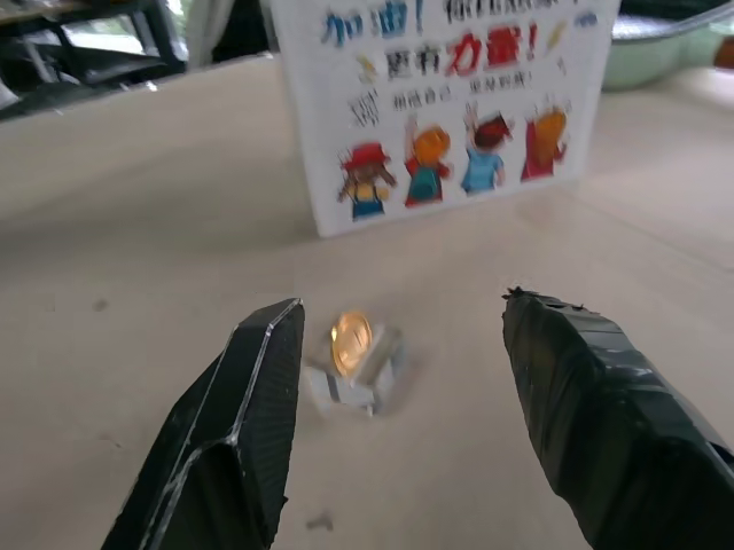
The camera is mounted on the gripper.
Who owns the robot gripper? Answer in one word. Unknown
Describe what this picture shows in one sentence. Two black gripper fingers reach toward a small gold, coin-like object in a silvery holder on a pale tabletop, with a white printed panel showing cartoon children behind it.
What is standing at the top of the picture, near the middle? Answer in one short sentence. It is a white sign or box with Chinese writing and cartoon children on it.
How far would I have to move to get from point <422, 382> to the gold coin @ <350, 344> in a straight line? Measure in inches. Reply in plain English. Estimated: 1.3 in.
Next: point <467, 118> or point <239, 358>, which is closer to the camera? Reply in plain English. Should be point <239, 358>.
Say the depth of point <583, 42>. Measure in inches. Reply in plain English. I'd say 8.5 in.
Report the depth value at the gold coin @ <350, 344>. Measure in inches. Reply in plain English. I'd say 6.6 in.
